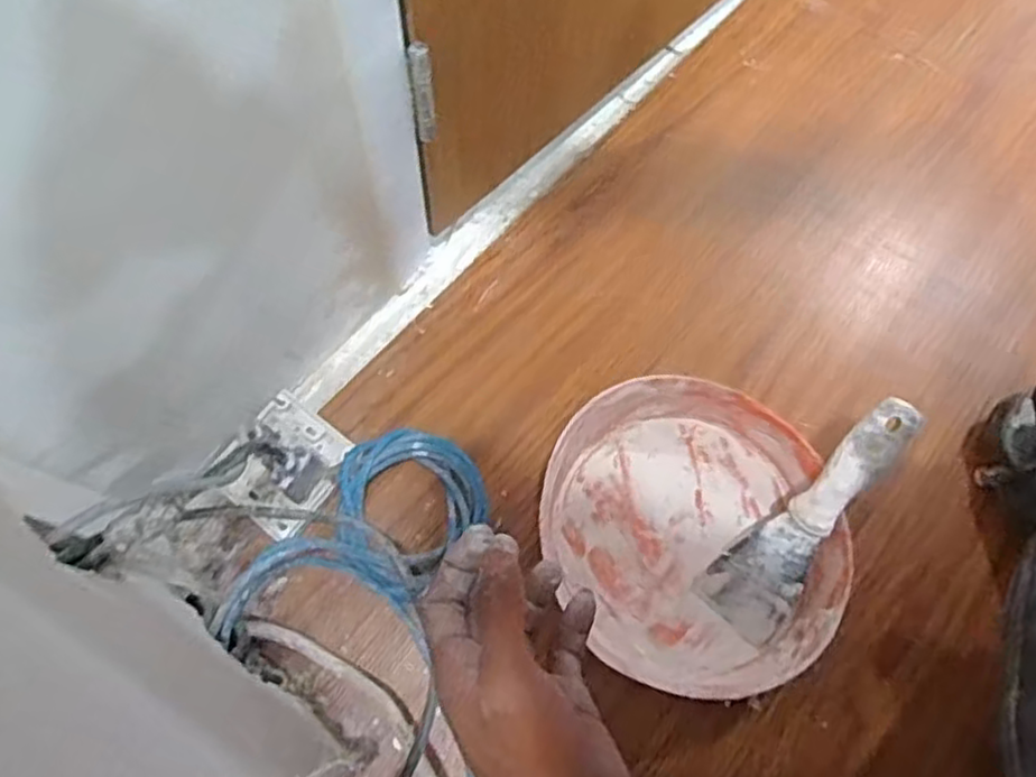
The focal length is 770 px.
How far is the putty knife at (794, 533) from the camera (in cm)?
52.9
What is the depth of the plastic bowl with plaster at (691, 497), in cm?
55.0
